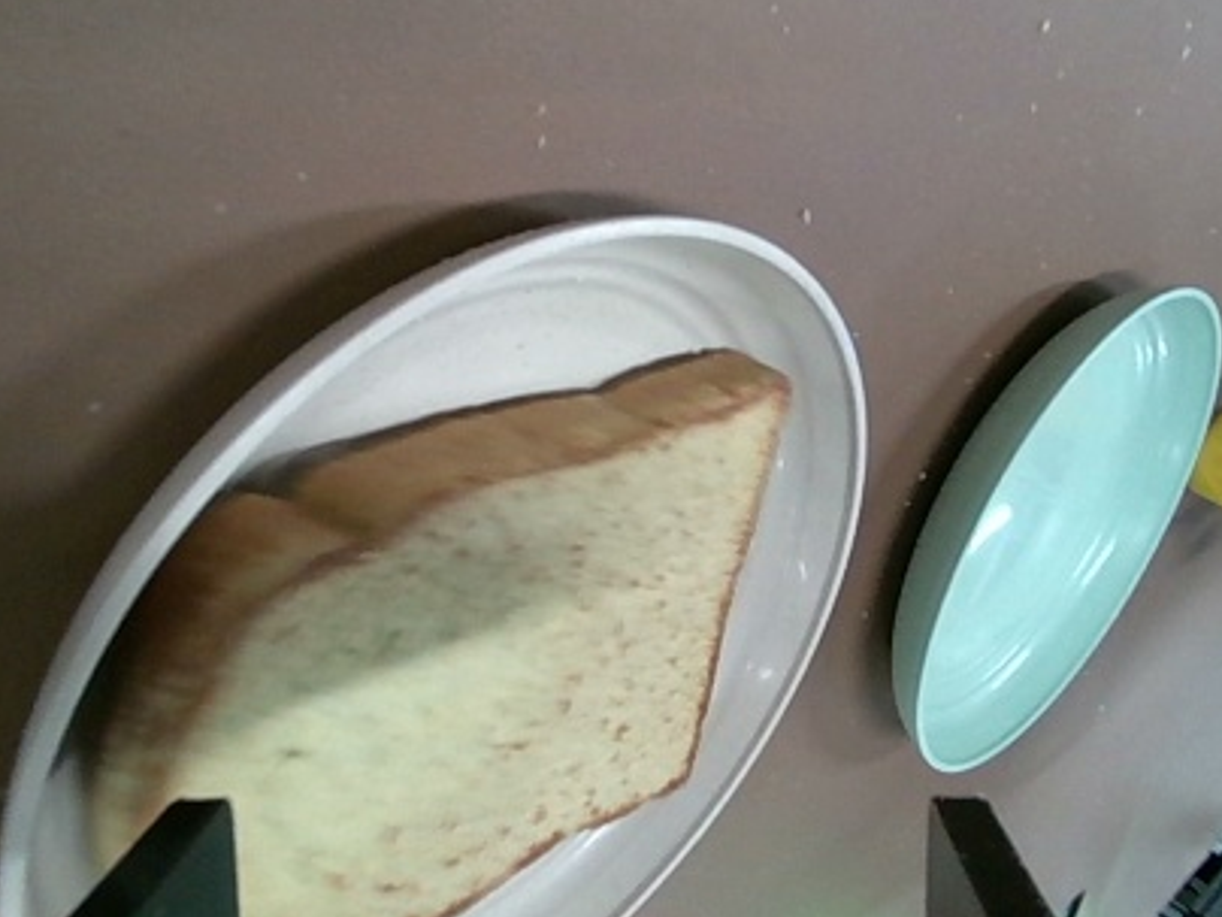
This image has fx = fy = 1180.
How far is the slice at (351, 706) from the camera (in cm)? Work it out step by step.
Actual span: about 14.2 cm
Edge pixels: (95, 815), (747, 539)
Span in the image = sqrt((747 - 95)^2 + (815 - 539)^2) = 708 px
Depth = focal length * actual span / span in the image = 1180 * 14.2 / 708 = 23.7 cm
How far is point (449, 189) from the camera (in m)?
0.20
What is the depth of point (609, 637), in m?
0.25
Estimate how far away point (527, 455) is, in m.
0.22
